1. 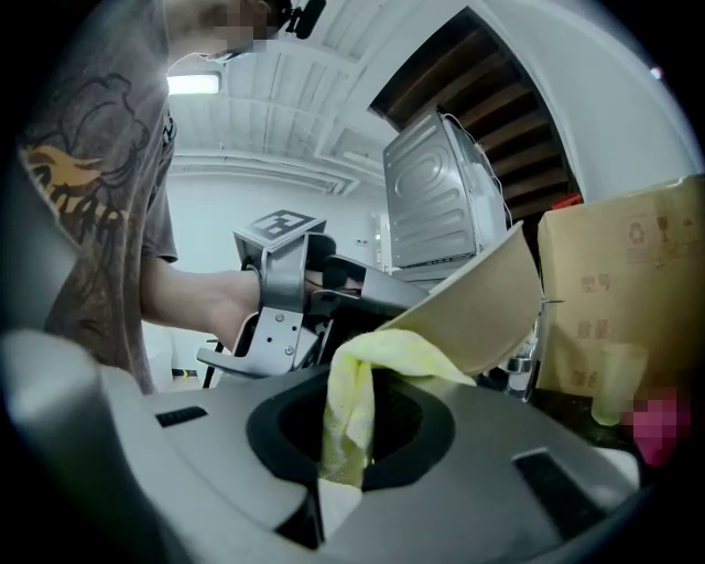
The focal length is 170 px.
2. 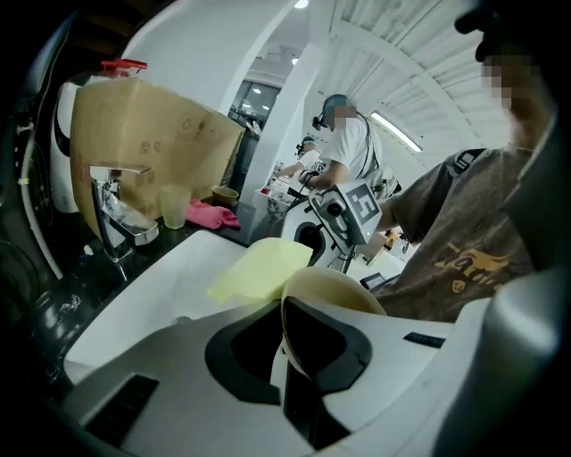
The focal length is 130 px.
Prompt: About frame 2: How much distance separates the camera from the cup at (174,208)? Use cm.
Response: 27.0 cm

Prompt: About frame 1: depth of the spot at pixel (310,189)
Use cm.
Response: 220.2 cm

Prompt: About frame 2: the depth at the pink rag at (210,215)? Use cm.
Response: 35.4 cm

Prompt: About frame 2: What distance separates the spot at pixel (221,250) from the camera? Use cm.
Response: 32.5 cm

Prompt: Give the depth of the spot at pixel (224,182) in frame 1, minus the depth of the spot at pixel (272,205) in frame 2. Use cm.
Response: 51.1 cm

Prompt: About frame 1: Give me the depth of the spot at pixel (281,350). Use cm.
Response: 8.9 cm

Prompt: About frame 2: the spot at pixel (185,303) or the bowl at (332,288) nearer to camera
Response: The bowl at (332,288)

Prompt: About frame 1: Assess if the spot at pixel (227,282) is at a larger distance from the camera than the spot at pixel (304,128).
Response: No

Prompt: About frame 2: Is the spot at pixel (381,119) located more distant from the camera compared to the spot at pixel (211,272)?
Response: Yes

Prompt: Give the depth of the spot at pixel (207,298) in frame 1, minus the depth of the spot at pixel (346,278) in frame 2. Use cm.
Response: -3.6 cm

